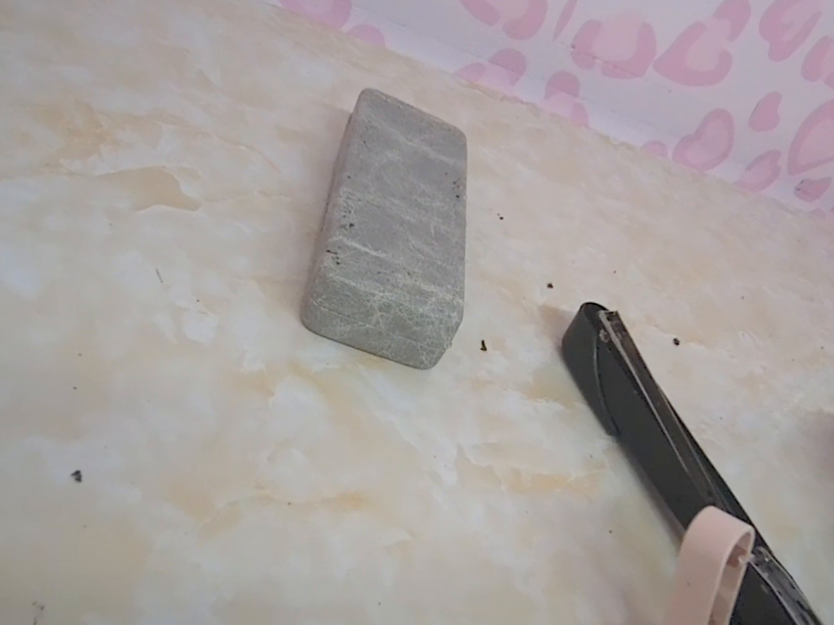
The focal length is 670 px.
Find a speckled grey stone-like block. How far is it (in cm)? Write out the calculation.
Location: (388, 264)
Edge pixels: (326, 212), (465, 244)
Size in pixels = √((465 − 326)² + (244 − 212)²) = 143 px
True size ≈ 6.7 cm
Depth = focal length × true size / size in pixels = 670 × 6.7 / 143 = 31.4 cm
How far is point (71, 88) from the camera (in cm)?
32.6
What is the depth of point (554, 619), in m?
0.261
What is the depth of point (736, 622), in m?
0.289
